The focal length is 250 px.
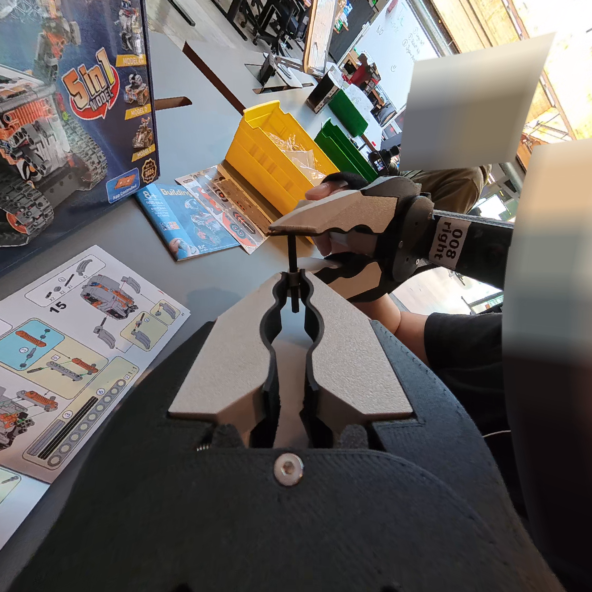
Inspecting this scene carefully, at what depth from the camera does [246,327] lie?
9.2 centimetres

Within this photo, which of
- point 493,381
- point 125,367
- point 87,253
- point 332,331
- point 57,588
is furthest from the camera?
point 493,381

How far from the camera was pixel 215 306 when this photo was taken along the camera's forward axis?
34.3cm

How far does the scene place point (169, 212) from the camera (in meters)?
0.357

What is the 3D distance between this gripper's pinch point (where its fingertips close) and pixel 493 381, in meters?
0.326

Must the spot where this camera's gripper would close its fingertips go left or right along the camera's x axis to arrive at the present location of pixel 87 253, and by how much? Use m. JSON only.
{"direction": "left", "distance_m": 0.222}

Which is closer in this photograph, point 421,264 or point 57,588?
point 57,588

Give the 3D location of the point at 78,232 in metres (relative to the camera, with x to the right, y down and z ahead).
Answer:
(-0.238, -0.070, 0.271)

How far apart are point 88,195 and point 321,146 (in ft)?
2.393

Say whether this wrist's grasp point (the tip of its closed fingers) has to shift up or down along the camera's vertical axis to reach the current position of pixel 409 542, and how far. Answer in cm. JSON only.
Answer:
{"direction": "down", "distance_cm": 5.5}

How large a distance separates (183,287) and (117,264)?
7.4cm

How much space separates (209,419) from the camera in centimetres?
6.4

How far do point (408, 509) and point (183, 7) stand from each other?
398.2 centimetres

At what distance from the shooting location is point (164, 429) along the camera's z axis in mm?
61

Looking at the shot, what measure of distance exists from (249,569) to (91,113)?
0.323 metres

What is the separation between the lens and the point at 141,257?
0.306 metres

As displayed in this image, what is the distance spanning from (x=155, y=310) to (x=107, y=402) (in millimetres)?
104

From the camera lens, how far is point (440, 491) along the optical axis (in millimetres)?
47

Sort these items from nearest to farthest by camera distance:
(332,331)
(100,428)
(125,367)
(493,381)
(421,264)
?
(332,331)
(100,428)
(125,367)
(493,381)
(421,264)

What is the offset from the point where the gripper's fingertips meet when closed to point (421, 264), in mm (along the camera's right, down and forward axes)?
(663, -154, 1157)

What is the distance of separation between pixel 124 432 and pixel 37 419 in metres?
0.207

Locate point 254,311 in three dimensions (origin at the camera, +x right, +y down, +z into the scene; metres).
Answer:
(-0.017, 0.006, 0.101)

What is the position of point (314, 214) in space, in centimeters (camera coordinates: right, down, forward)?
(1.1, -4.7, 14.4)

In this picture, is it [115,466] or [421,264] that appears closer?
[115,466]

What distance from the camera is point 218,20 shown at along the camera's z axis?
2.973m

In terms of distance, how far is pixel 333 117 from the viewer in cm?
141.1

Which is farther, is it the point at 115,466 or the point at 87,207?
the point at 87,207
